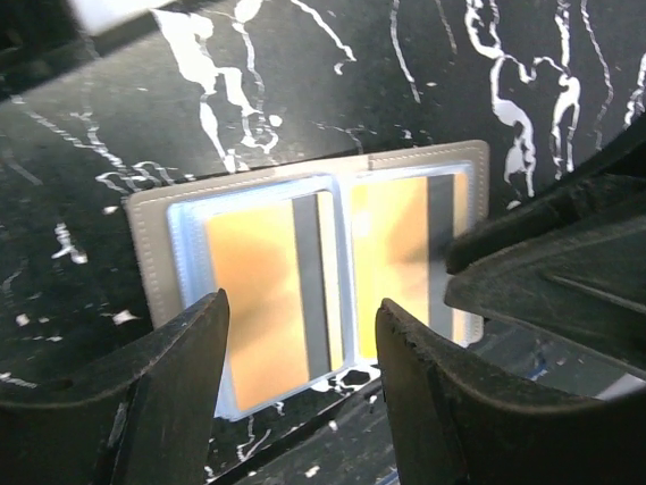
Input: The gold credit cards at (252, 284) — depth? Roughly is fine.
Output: 18 cm
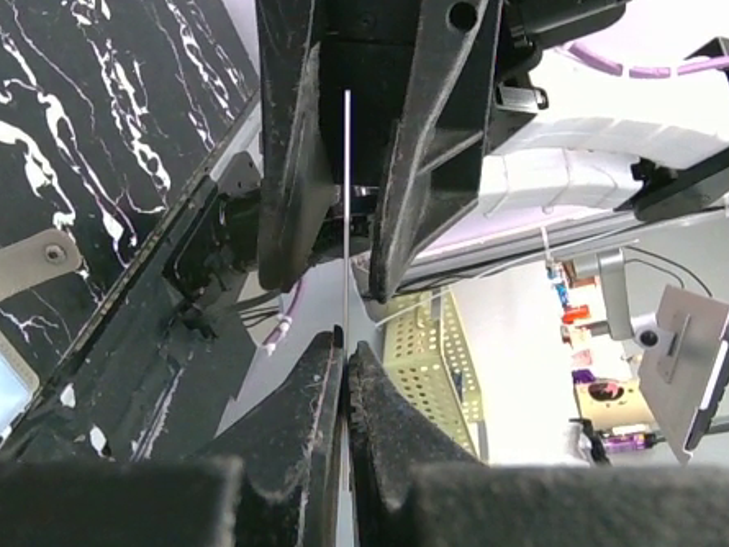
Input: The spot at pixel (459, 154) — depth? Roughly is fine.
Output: 21 cm
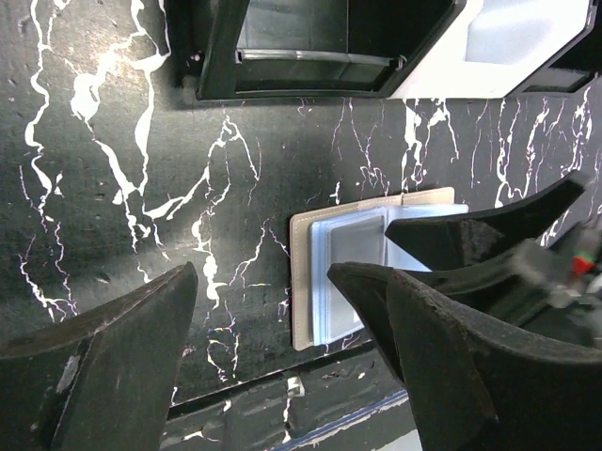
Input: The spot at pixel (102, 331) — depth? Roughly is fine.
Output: 8 cm
